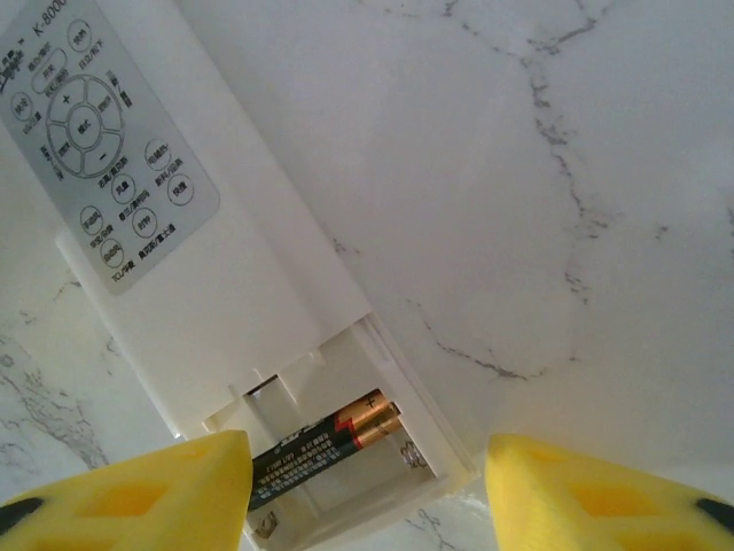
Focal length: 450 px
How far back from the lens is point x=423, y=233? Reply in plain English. The distance from the camera to point x=423, y=233 is 93 millimetres.
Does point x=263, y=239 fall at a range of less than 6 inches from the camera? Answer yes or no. Yes.
